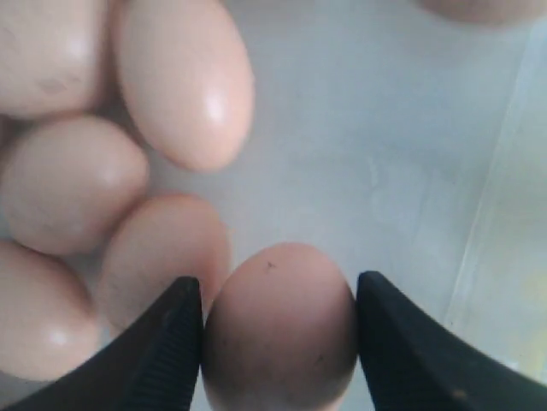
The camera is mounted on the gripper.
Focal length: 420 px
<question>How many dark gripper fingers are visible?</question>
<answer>Two dark gripper fingers are visible.</answer>
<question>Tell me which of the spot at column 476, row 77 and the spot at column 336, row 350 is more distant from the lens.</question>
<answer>the spot at column 476, row 77</answer>
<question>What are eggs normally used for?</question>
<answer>Eggs are normally used as food, for cooking and baking.</answer>
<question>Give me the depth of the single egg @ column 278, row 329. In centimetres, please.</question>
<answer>~9.6 centimetres</answer>
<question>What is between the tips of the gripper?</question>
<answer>A reddish-brown egg is between the tips of the gripper.</answer>
